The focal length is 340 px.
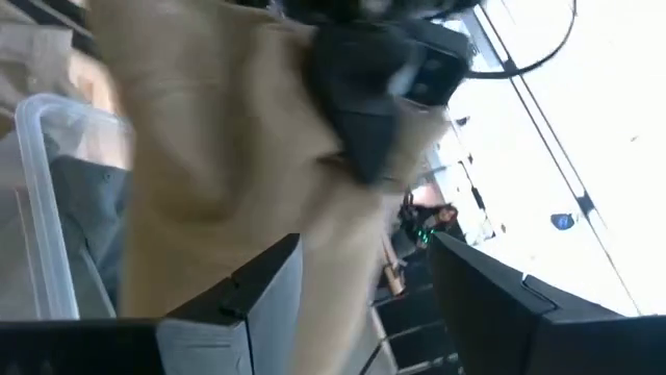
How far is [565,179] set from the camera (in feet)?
10.653

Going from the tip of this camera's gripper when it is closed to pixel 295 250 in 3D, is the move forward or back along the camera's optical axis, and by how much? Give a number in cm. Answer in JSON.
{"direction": "back", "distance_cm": 2.0}

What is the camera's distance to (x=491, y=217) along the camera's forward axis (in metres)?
3.436

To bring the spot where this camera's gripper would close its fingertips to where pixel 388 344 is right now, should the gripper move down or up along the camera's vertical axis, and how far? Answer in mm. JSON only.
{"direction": "down", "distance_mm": 1436}

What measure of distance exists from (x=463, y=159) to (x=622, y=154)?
138.9 centimetres

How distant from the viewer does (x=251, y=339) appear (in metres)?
0.059

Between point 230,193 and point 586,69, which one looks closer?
point 230,193

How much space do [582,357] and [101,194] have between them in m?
0.319

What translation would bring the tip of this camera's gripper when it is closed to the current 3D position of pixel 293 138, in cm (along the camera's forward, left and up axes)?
(4.2, 3.0, 4.1)

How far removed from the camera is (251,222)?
0.154 metres

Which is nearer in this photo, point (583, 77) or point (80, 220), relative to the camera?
point (80, 220)

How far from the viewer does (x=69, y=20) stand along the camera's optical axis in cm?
53.2

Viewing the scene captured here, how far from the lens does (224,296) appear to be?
64 millimetres

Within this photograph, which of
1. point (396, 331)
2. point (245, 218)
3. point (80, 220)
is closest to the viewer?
point (245, 218)

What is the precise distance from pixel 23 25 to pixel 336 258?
53.9 cm

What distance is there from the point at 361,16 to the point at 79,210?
26.2cm

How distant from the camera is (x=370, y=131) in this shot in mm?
158

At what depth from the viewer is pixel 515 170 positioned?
3388mm

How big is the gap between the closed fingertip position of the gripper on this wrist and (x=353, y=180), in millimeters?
56

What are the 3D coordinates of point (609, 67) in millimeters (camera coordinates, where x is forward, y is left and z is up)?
(3079, -2516, 1131)

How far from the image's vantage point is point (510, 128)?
3.414m

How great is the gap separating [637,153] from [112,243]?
4.023m

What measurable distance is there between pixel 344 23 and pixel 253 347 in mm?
161

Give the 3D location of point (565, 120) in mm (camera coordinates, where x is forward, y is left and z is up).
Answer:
(3238, -2215, 670)

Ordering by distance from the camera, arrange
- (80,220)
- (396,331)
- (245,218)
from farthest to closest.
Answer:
1. (396,331)
2. (80,220)
3. (245,218)

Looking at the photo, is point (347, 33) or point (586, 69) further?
point (586, 69)

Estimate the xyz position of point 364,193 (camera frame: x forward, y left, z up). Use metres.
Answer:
(0.161, -0.013, -0.002)
